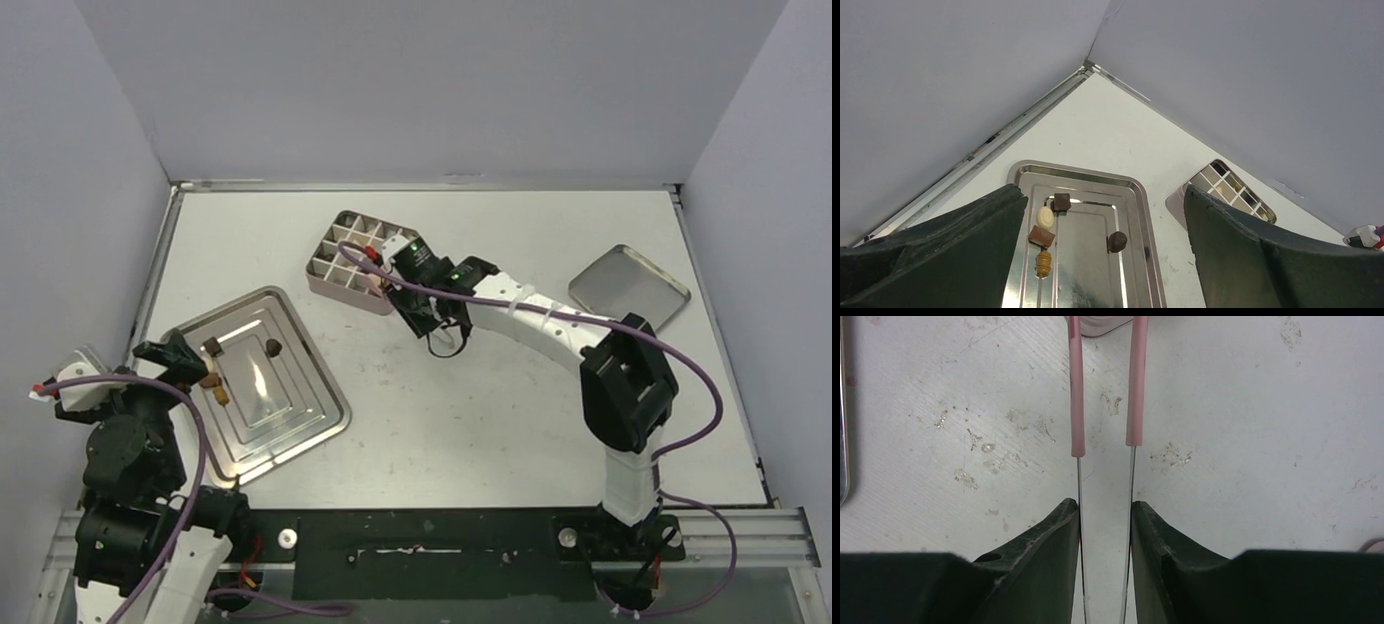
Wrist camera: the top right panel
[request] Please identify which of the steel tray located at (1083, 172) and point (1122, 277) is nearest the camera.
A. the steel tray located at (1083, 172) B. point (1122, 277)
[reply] B.
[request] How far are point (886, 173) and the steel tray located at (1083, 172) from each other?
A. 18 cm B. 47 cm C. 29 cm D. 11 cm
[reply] C.
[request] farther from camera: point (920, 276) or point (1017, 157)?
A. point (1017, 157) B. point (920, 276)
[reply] A.
